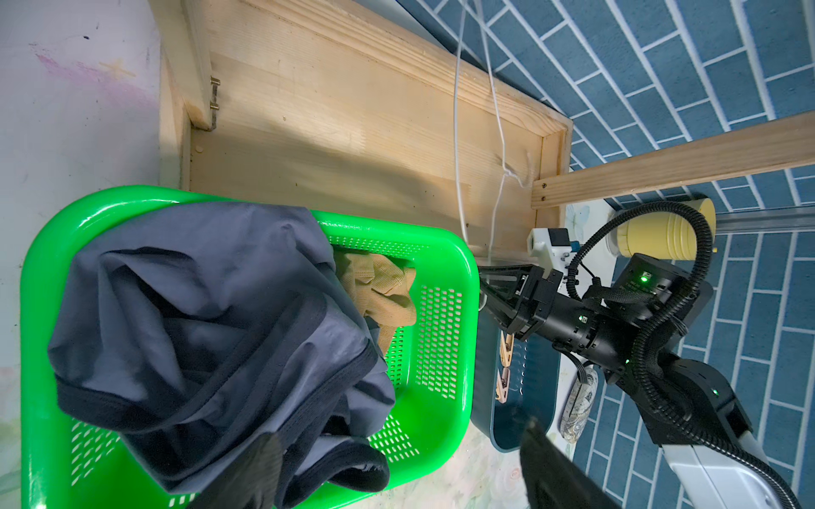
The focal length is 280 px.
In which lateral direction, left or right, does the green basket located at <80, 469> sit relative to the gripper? left
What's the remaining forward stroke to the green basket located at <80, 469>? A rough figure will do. about 6 cm
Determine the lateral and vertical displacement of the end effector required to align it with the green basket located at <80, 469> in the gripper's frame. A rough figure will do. 23 cm to the left, then 12 cm down
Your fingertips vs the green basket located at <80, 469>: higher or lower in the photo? higher
